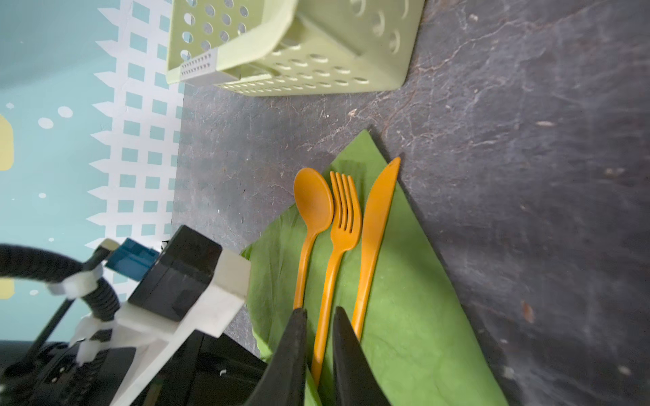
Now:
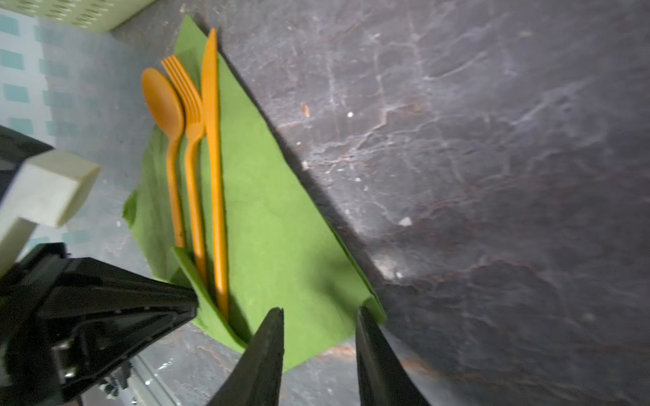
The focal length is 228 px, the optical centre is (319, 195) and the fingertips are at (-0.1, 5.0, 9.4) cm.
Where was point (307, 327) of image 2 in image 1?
out of view
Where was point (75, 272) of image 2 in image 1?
[208, 352]
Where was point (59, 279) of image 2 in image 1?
[197, 362]
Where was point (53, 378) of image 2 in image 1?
out of view
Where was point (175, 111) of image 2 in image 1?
[325, 213]
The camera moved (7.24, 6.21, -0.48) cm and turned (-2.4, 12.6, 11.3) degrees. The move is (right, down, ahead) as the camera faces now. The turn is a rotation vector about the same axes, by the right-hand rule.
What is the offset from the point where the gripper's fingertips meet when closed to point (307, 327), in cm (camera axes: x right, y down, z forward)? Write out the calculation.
Same point in image 1: out of view, so can't triangulate
Estimated depth ≈ 11.8 cm
Right of the camera ≈ -0.6 cm
Down from the camera ≈ 6.4 cm
From the fingertips = (right, down, depth) - fingertips = (-0.6, 6.4, 11.8) - (-0.1, 5.0, 9.4) = (-0.5, 1.4, 2.4) cm
Would closing now pinch that exact spot? no
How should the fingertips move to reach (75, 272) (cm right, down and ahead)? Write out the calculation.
Same point in image 1: (208, 352)
Lens distortion: small
Without the rotation = (208, 352) rotated by (2.4, -12.6, -11.3) degrees = (180, 382)
Shift in y = 382 - 272 = 110 px
Pixels from centre = 382 - 195 = 187 px
Depth = (focal length * move down - pixels from centre * move ahead) / shift = (228 * 6.21 - 187 * (-0.48)) / 110 = (1415.88 - (-89.76)) / 110 = 1505.64 / 110 = 13.7 cm
Right of the camera ≈ -14.7 cm
Down from the camera ≈ 4.4 cm
From the fingertips = (right, down, depth) - fingertips = (-14.7, 4.4, 13.7) - (-0.1, 5.0, 9.4) = (-14.6, -0.6, 4.3) cm
Would closing now pinch that exact spot? no
